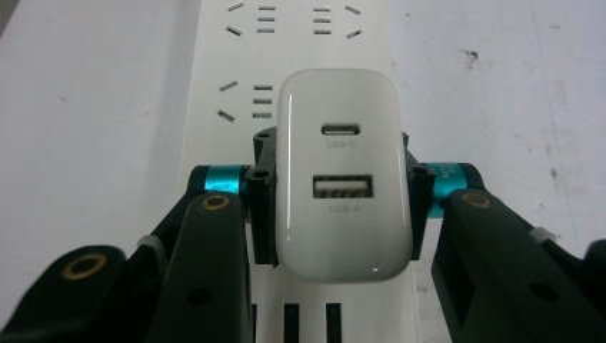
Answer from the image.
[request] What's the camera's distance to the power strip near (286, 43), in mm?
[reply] 137mm
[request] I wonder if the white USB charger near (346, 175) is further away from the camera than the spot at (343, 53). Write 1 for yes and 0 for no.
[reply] 0
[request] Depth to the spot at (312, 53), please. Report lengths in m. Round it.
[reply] 0.14m
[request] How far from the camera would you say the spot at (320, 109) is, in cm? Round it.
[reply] 9cm
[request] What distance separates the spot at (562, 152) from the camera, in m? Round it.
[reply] 0.16m
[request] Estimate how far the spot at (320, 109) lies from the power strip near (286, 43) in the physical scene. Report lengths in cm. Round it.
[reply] 6cm
